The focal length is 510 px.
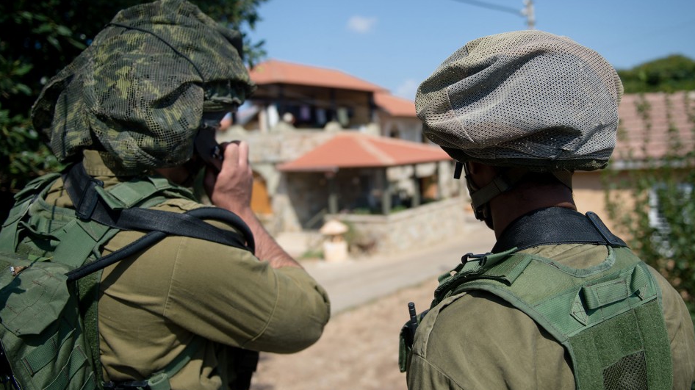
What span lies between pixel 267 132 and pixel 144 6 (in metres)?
17.9

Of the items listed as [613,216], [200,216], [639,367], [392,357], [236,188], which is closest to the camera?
[639,367]

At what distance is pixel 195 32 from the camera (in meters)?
1.89

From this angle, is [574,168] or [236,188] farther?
[236,188]

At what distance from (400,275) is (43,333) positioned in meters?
11.0

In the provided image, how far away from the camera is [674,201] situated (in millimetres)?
4133

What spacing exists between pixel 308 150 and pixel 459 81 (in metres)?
18.3

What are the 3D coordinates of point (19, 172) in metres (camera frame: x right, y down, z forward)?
(-1.66, -0.11, 2.61)

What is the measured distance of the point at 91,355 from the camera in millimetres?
1497

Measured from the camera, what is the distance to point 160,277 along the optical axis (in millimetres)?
1499

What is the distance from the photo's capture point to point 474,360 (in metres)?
1.08

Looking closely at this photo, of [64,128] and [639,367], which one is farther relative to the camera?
[64,128]

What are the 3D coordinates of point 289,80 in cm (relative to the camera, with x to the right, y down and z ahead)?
(-218, -429, 1929)

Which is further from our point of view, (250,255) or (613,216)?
(613,216)

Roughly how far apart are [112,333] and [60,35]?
1.96 meters

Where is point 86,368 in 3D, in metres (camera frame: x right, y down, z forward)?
(-0.74, 0.49, 1.45)

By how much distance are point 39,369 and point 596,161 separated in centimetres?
148

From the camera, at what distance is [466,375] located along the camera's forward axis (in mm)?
1060

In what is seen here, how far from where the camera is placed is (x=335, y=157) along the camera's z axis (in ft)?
56.3

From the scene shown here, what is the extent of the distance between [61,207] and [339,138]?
17282mm

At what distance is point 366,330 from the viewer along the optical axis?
7655 mm

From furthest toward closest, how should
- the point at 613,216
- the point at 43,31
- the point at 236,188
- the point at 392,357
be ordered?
the point at 392,357, the point at 613,216, the point at 43,31, the point at 236,188

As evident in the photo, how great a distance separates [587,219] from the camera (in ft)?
4.43
